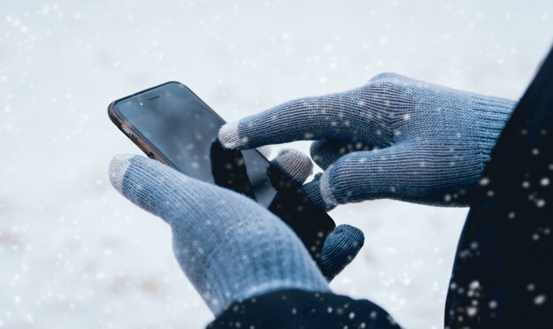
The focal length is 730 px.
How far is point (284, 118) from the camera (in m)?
0.515
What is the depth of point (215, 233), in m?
0.403
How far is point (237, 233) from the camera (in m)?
0.394
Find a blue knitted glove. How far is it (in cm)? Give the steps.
Position in the image: (386, 140)
Edge pixels: (219, 137), (495, 142)
Apparent size = sqrt((495 - 219)^2 + (142 - 137)^2) = 276 px
True size: about 18.5 cm
Distance from the camera = focal length * true size / apparent size = 730 * 18.5 / 276 = 48.9 cm
